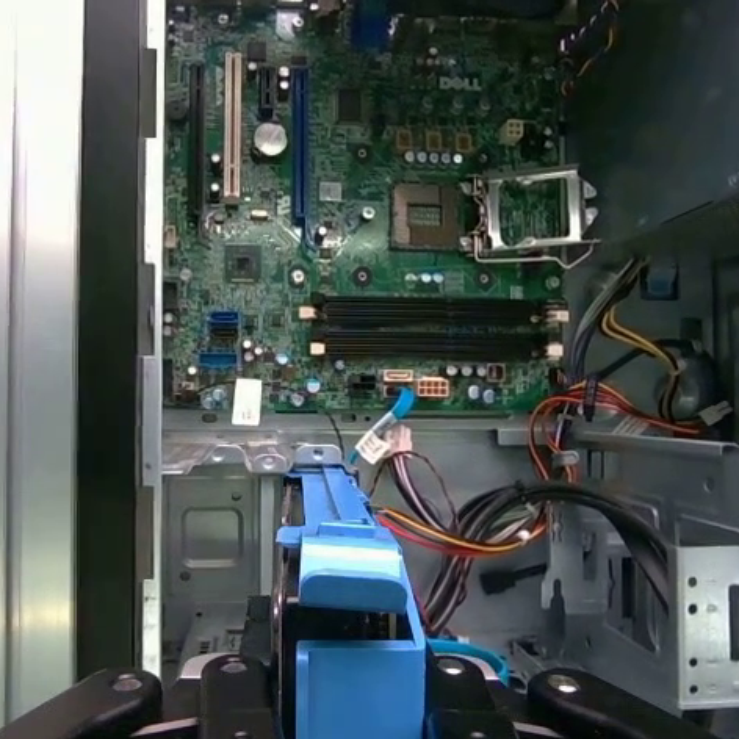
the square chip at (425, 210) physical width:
4 centimetres
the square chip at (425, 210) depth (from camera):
37 centimetres
